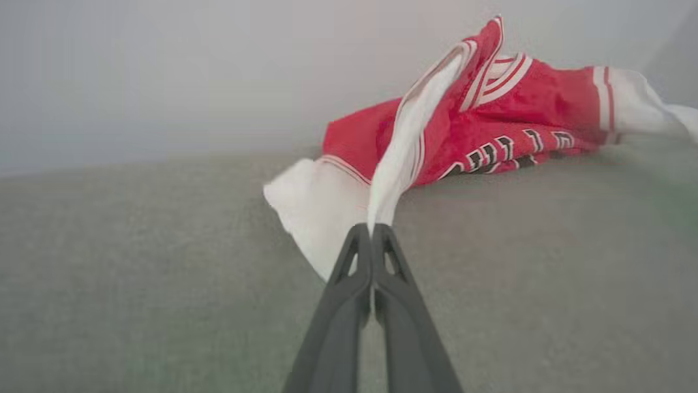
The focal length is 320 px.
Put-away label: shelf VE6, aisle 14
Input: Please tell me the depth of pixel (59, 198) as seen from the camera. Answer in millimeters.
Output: 224 mm.
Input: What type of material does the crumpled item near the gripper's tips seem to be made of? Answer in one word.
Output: Fabric
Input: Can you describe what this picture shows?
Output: A dark two-fingered gripper is at a crumpled red and white garment with striped trim and lettering, which lies on a plain grey surface.
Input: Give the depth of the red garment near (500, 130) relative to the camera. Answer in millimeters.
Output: 289 mm.
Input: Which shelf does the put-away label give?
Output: The label gives shelf VE6.
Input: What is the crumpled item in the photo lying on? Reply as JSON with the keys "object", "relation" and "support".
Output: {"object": "red and white garment", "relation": "on", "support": "grey surface"}
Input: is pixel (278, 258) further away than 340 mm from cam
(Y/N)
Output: N.
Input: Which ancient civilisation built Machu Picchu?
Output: The Inca
